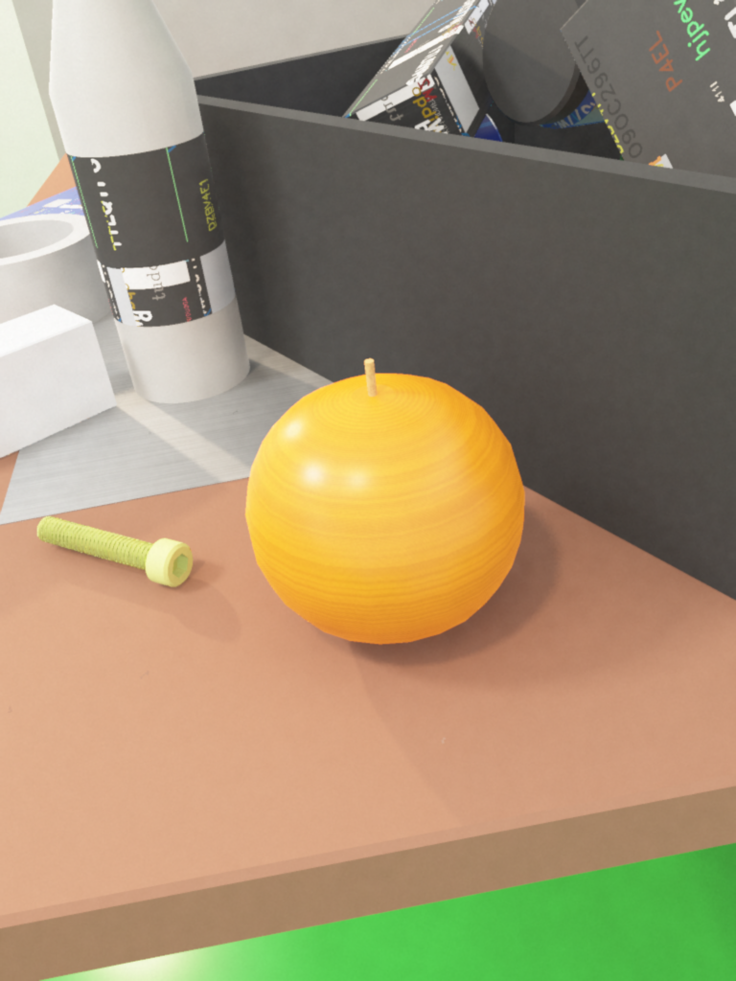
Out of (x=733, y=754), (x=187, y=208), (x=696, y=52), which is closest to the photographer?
(x=733, y=754)

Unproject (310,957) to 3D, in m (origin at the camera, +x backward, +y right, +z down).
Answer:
(-0.908, -0.063, 0.509)

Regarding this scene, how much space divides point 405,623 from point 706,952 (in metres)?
0.858

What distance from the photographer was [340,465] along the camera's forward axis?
21.5cm

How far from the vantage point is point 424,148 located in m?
0.287

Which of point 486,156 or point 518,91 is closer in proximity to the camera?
point 486,156

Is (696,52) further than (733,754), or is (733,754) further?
(696,52)

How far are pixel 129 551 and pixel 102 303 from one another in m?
0.269

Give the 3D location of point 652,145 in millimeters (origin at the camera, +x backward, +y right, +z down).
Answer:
(-315, 107, -131)

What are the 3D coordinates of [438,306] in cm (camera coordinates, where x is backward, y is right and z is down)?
(-31.6, 2.7, -7.0)

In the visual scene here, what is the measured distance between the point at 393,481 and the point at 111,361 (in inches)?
11.51

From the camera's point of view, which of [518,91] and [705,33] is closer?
[705,33]

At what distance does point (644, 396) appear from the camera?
25.3 centimetres

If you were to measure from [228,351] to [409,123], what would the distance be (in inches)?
5.32

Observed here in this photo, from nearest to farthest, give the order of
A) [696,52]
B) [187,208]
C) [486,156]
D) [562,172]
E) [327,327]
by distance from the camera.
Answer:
[562,172]
[486,156]
[696,52]
[187,208]
[327,327]

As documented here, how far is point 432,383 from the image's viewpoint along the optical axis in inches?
9.48

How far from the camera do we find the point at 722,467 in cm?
24.1

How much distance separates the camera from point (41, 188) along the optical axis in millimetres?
823

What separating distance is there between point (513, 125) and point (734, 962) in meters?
0.841

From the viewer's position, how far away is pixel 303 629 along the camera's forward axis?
26.7cm

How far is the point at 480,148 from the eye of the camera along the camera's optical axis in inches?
10.59

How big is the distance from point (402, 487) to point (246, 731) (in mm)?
84

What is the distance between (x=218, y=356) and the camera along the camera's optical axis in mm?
401
